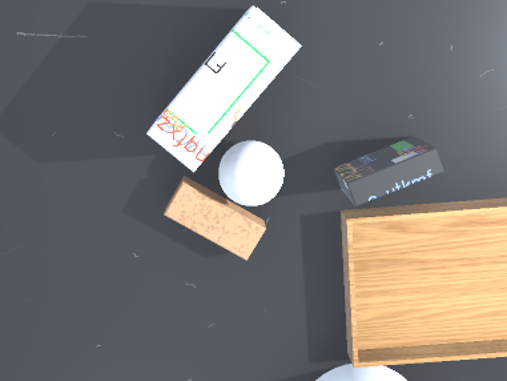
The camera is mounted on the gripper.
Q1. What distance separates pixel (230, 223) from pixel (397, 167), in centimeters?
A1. ~10.5 centimetres

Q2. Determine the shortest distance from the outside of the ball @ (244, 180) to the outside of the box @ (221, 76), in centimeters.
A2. ~1.2 centimetres

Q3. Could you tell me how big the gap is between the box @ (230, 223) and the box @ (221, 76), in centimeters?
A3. ~1.7 centimetres

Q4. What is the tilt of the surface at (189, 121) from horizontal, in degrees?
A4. ~0°

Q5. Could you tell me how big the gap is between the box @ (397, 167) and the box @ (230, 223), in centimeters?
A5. ~5.4 centimetres

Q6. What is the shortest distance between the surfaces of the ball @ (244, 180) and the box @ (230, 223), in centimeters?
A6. ~0.6 centimetres

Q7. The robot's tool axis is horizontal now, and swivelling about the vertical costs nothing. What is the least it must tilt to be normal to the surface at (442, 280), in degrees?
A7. ~90°

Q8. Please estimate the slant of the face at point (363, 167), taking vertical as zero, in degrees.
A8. ~0°

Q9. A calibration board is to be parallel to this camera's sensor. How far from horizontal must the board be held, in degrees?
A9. ~14°

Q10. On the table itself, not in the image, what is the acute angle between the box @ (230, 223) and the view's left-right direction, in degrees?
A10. ~31°

